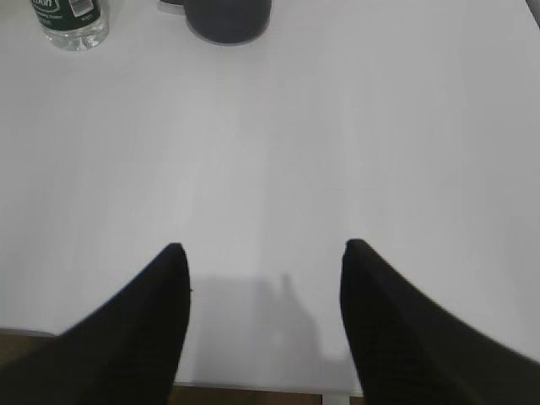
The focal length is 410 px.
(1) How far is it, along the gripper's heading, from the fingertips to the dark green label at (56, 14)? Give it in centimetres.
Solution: It's 29.1 cm.
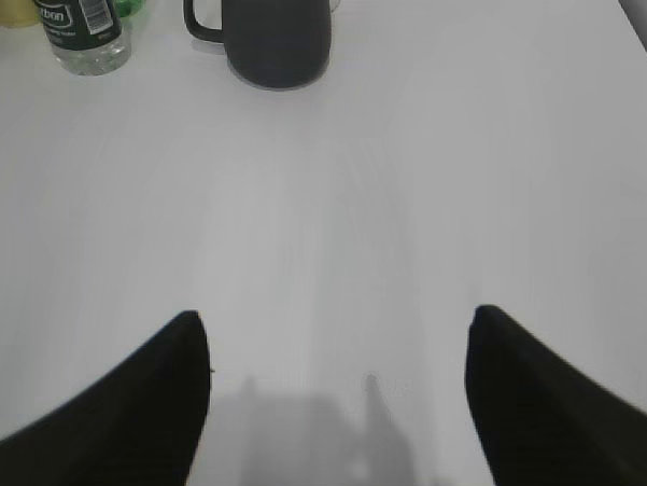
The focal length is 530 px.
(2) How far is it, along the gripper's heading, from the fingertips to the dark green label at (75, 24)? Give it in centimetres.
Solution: It's 31.1 cm.
